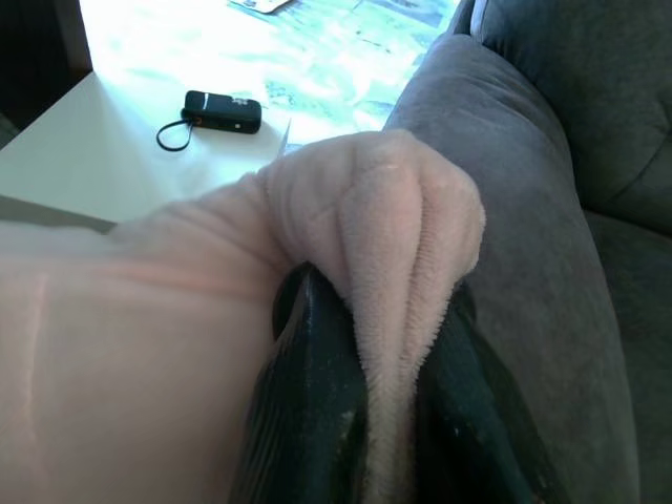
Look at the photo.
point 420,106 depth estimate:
45.6 centimetres
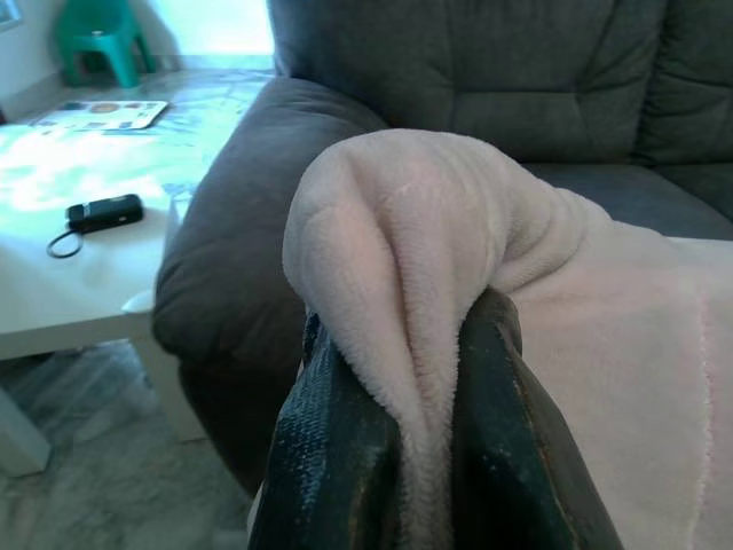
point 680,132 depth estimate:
87.7 centimetres
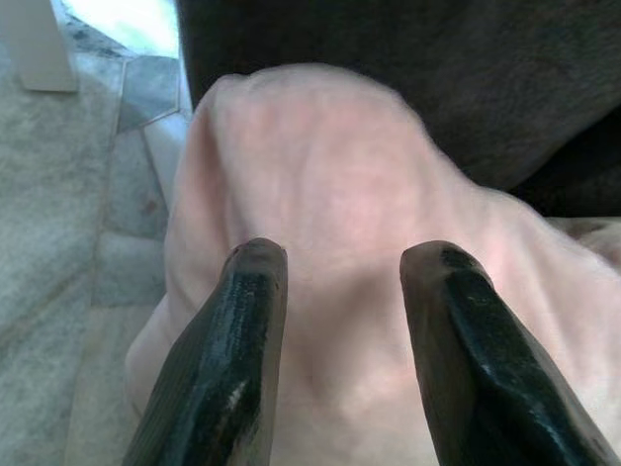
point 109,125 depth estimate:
47.1 centimetres
